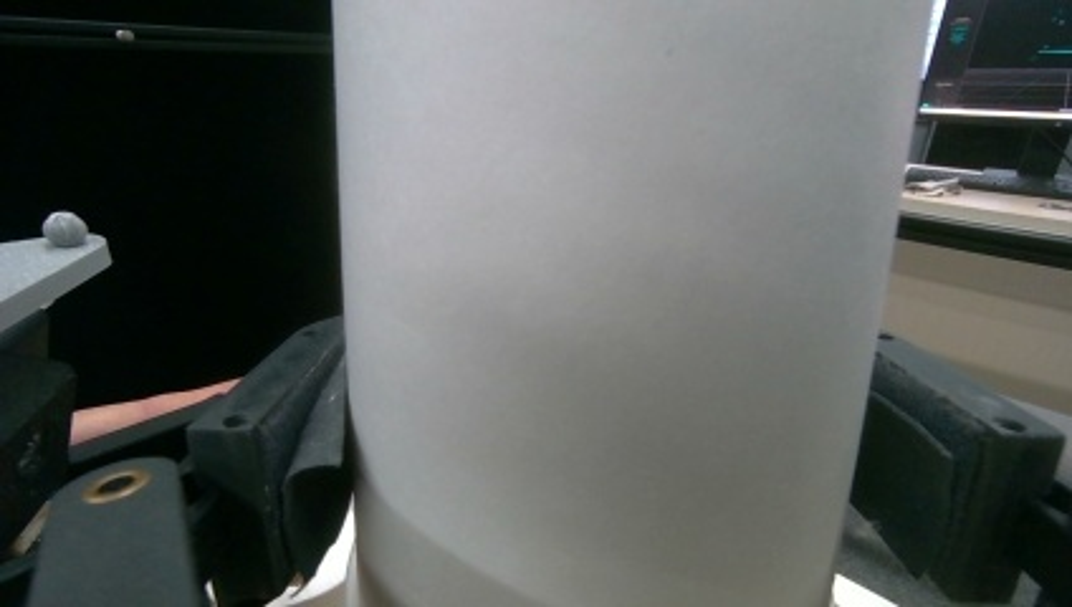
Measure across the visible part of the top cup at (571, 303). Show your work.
Real size: about 6.3 cm
Endpoints: (345, 303), (881, 303)
Size in pixels = 881 - 345 = 536 px
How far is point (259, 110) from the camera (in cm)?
105.9
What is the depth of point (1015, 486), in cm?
6.4
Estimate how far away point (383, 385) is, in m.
0.065
